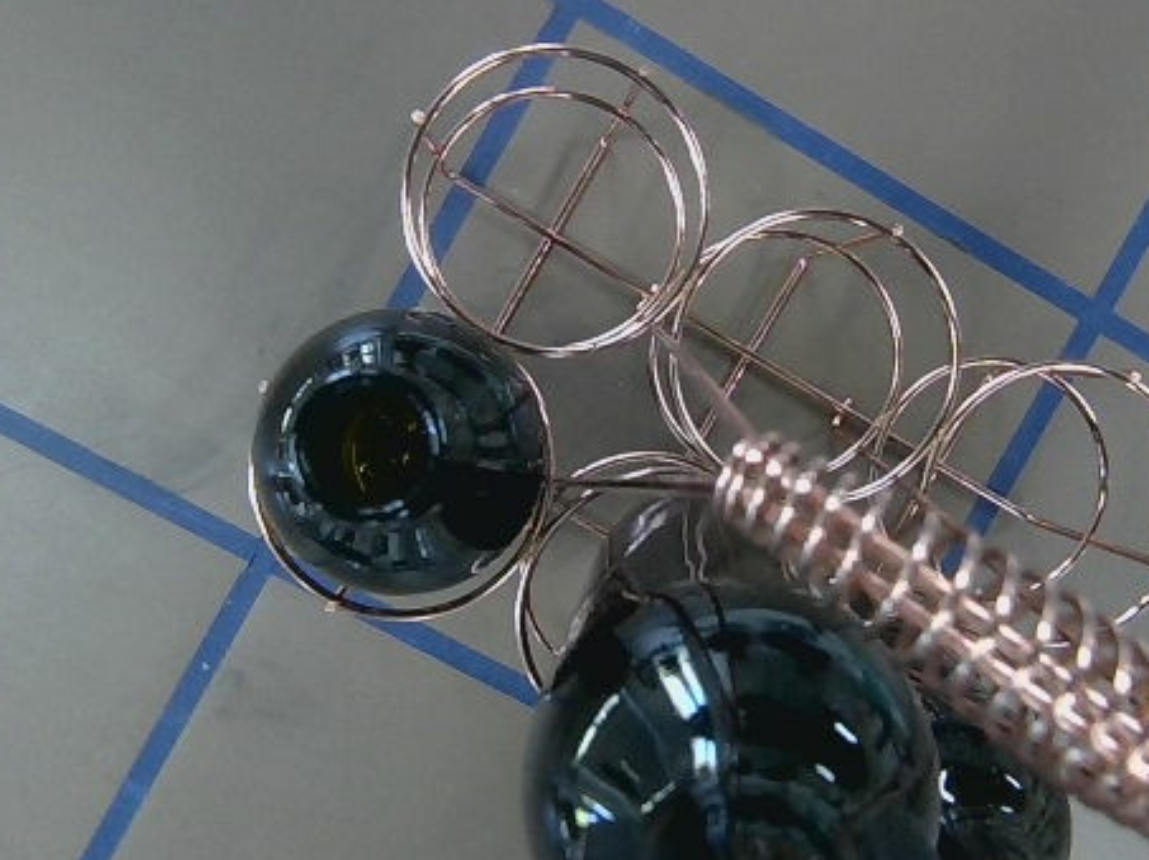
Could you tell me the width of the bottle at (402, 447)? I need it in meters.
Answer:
0.072m
